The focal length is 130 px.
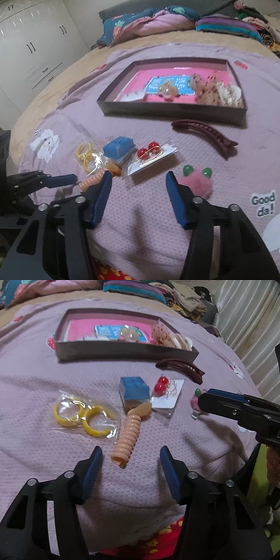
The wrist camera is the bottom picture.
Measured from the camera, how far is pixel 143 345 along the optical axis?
20.7 centimetres

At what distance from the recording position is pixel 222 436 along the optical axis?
0.201 meters

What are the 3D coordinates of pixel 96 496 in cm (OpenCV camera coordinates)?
(-4.1, 7.3, 10.7)

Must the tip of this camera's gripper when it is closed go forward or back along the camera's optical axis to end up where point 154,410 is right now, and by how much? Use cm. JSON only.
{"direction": "forward", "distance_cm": 4.8}

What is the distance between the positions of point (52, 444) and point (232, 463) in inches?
11.67

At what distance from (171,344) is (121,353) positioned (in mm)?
128

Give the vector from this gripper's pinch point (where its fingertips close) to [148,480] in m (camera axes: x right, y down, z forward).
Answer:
(0.019, 0.032, -0.001)

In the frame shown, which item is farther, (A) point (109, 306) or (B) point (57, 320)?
(A) point (109, 306)

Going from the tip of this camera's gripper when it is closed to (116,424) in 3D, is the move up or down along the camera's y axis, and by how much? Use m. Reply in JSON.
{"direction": "up", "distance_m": 0.027}

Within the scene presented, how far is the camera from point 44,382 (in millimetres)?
146

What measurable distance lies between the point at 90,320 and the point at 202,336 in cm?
50.2

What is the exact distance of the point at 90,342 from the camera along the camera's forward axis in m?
0.169

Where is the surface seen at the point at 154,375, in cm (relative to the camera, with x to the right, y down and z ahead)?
(2.5, -7.7, 21.8)

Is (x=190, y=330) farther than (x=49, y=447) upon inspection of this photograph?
Yes

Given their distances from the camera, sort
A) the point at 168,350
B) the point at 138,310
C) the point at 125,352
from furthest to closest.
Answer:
the point at 138,310
the point at 168,350
the point at 125,352

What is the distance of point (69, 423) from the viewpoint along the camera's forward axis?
13.1 cm

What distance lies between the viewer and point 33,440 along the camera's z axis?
0.361ft

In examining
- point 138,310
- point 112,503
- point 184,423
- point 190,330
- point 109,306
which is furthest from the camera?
point 190,330

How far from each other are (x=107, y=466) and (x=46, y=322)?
396 mm

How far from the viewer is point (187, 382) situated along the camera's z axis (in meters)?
0.239

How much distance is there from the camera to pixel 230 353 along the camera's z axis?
0.506 metres

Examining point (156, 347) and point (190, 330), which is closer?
point (156, 347)

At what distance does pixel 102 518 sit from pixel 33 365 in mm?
243

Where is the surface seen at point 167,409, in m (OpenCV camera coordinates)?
(0.035, -0.014, 0.167)

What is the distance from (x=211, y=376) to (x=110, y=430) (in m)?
0.288

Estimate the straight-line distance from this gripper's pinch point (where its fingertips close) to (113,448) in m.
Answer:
0.019

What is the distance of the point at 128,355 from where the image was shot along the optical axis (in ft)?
0.716
